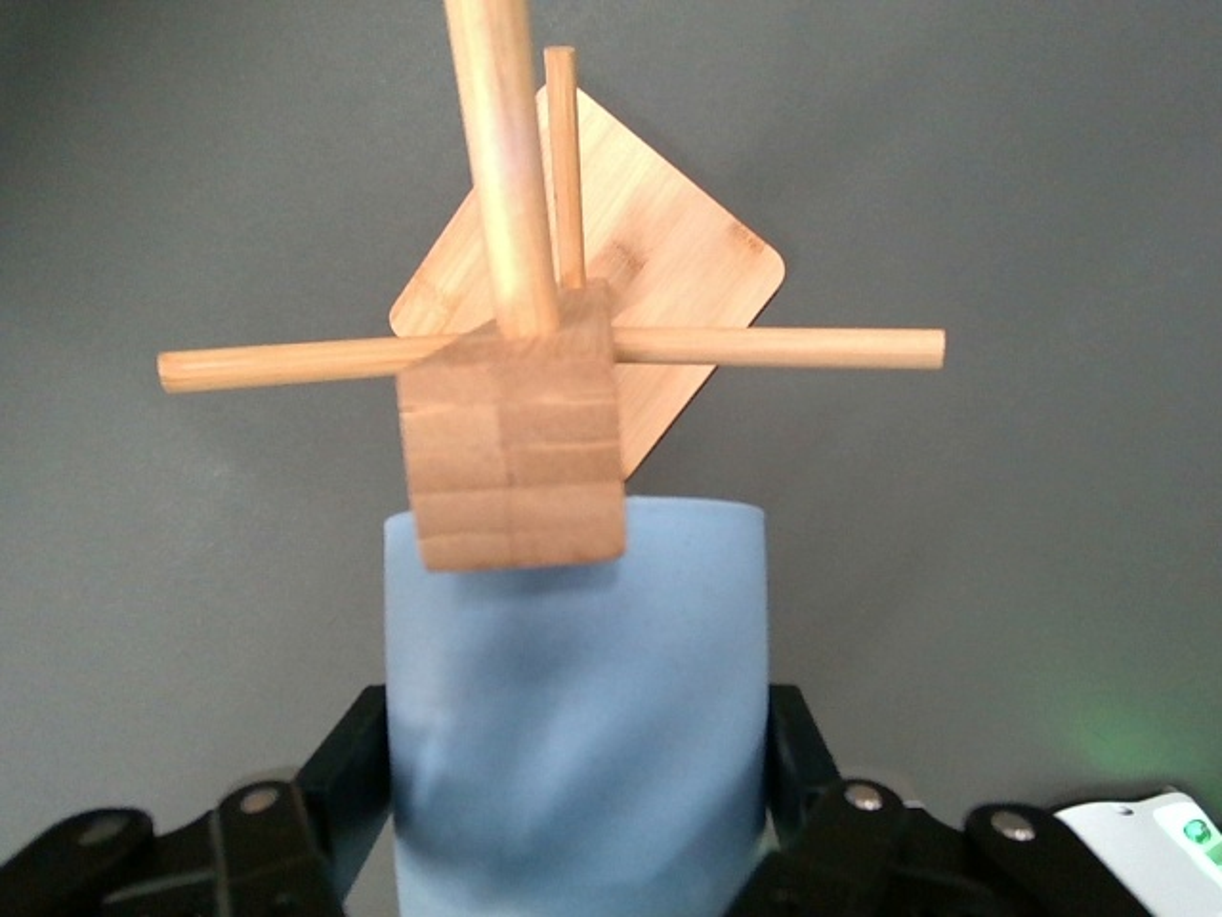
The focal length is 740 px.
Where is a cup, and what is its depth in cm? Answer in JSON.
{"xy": [579, 707], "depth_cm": 10.8}
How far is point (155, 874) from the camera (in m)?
0.102
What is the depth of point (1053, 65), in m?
0.394
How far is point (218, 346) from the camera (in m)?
0.416
